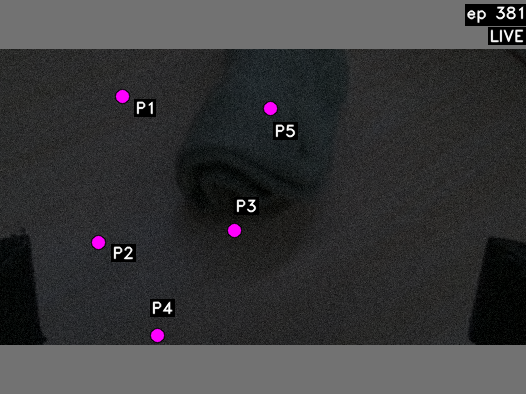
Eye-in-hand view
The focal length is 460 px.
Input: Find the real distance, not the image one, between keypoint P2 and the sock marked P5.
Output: Around 7.9 cm.
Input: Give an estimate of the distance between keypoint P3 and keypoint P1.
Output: Around 8.1 cm.
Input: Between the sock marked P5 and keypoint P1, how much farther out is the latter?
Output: Around 4.3 cm.
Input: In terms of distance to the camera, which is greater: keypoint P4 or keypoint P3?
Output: Keypoint P3.
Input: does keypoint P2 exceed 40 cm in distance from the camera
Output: No.
